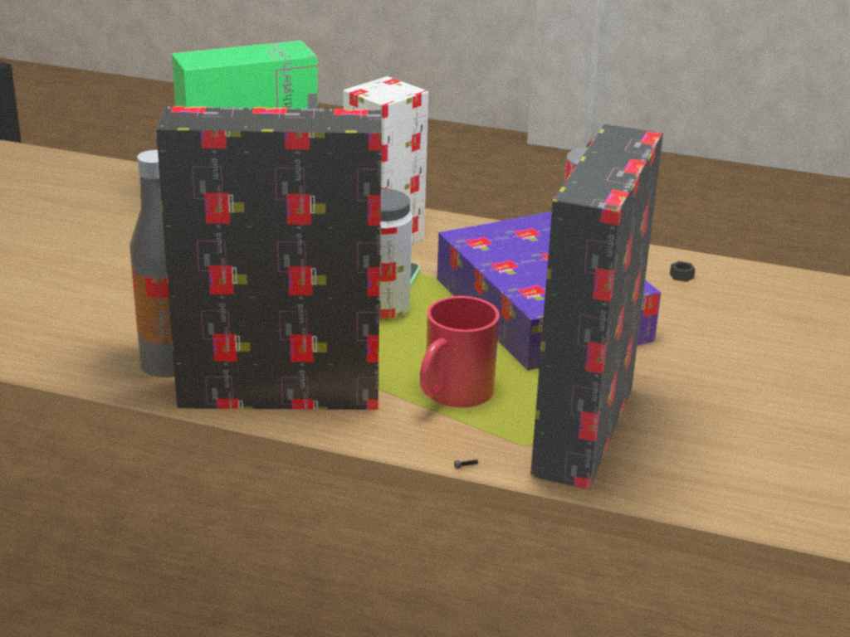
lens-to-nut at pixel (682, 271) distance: 5.2 ft
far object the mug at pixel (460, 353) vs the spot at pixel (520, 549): the spot at pixel (520, 549)
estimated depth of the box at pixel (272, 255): 4.1 ft
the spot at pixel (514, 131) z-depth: 14.8 ft
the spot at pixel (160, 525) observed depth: 8.7 ft
